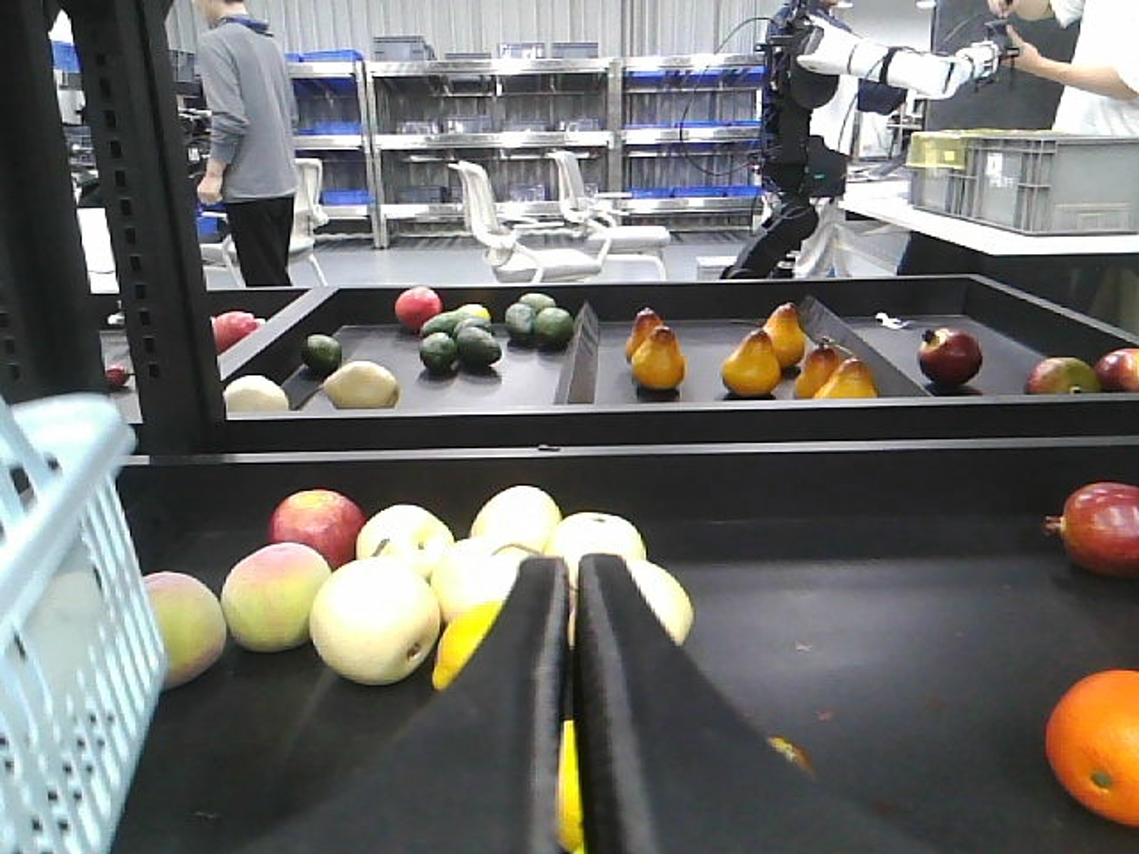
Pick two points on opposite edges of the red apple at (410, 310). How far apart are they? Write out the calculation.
Actual span: about 7.8 cm
Endpoints: (399, 321), (433, 292)
Span in the image = sqrt((433 - 399)^2 + (321 - 292)^2) = 45 px
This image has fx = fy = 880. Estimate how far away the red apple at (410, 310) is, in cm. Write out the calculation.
Distance = focal length * actual span / span in the image = 880 * 7.8 / 45 = 152.5 cm
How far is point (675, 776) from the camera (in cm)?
6.8
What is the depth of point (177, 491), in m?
0.83
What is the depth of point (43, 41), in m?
0.78
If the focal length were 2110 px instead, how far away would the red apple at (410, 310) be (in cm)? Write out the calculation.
Distance = focal length * actual span / span in the image = 2110 * 7.8 / 45 = 365.7 cm
